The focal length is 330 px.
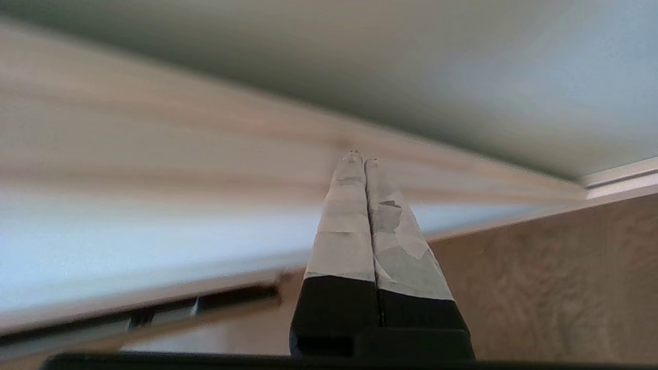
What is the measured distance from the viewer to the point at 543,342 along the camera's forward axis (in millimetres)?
710

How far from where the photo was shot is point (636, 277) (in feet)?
2.029

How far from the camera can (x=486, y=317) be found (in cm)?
79.2

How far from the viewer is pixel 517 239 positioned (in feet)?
2.484

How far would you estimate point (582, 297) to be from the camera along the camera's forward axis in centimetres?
67.1

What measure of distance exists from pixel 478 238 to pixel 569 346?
28.0cm

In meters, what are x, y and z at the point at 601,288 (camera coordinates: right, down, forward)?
(0.540, 0.207, 0.652)

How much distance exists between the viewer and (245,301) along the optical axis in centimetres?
122.5

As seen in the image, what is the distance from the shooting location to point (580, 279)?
674 mm

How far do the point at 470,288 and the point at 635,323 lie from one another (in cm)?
30.6

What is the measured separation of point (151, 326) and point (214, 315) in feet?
0.637

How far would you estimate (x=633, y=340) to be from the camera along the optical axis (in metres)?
0.616

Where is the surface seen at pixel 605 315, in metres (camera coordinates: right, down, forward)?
(0.543, 0.257, 0.644)

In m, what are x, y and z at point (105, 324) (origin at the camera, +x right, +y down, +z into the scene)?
(-0.645, 0.400, 0.935)

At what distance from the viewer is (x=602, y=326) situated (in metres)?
0.646
